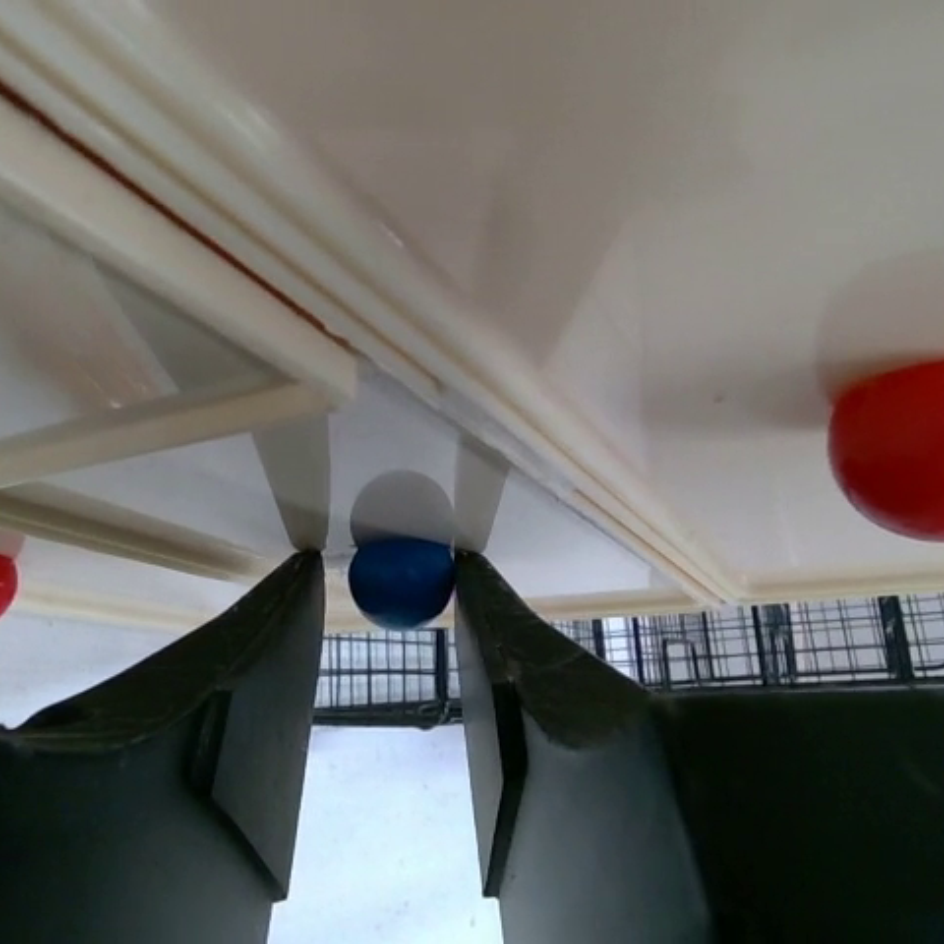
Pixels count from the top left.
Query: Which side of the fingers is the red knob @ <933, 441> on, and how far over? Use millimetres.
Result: Right: 52mm.
